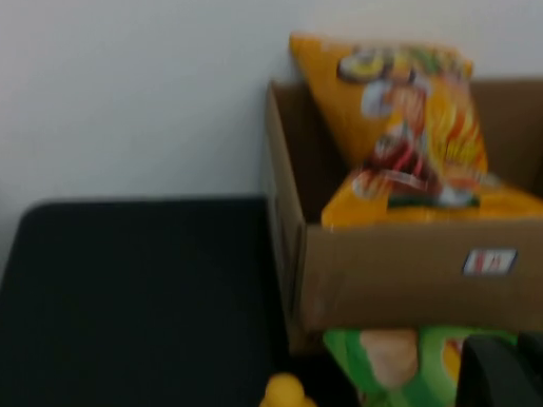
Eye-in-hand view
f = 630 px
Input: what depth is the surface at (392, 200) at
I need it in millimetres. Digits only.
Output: 453
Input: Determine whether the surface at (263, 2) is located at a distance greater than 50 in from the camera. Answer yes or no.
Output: No.
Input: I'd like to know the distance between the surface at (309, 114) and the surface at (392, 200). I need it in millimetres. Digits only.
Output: 190
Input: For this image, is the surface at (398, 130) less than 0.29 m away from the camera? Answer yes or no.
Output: No.
